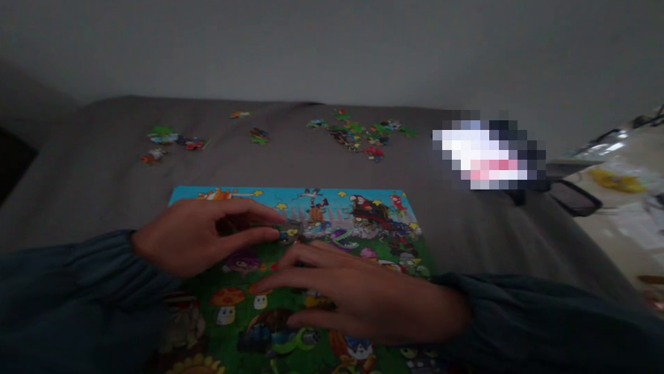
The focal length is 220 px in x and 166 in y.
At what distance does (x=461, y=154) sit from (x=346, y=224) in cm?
24.4

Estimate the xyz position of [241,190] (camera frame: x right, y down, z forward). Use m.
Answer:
(-0.114, 0.006, 0.269)

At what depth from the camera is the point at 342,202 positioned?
0.29 metres

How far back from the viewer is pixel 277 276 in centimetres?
15.7

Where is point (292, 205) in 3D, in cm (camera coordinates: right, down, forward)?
(-4.9, 3.0, 26.8)

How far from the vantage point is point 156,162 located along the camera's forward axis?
266 millimetres

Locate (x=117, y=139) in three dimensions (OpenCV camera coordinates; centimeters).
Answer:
(-29.3, -8.9, 28.0)

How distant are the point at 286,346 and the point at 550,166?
1248 mm

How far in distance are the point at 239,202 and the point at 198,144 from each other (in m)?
0.20

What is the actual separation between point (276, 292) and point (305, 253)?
7.1cm

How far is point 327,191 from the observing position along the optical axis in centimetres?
29.7

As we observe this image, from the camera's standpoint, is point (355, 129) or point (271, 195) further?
point (355, 129)

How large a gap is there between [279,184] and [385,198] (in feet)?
0.47

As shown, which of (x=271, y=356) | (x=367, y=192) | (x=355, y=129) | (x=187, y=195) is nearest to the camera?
(x=271, y=356)

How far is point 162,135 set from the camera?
0.975ft

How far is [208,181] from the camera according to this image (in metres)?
0.27

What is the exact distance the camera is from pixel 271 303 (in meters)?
0.18

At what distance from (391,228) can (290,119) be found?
28.3 cm

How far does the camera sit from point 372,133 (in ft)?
1.34

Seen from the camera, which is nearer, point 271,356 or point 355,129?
point 271,356

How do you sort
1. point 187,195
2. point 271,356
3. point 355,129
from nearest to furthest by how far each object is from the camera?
point 271,356 → point 187,195 → point 355,129

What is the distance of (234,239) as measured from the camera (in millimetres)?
170
